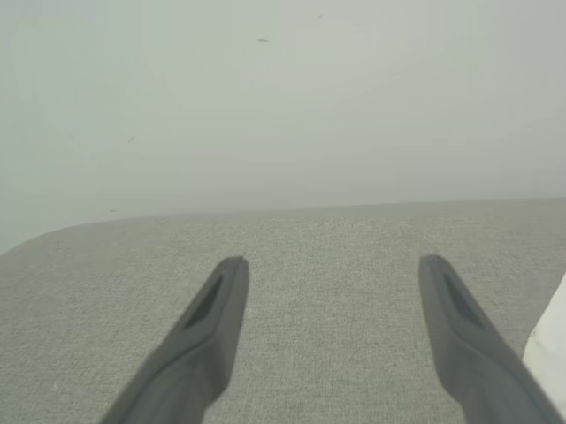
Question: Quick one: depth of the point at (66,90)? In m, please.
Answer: 0.649 m

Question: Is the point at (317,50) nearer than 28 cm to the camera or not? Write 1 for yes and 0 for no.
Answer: 0

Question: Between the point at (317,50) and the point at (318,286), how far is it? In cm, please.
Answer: 35.7 cm

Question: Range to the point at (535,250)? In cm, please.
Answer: 33.5 cm

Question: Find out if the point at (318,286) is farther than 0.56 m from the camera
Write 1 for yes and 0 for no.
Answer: 0

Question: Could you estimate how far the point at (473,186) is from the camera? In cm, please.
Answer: 61.0 cm

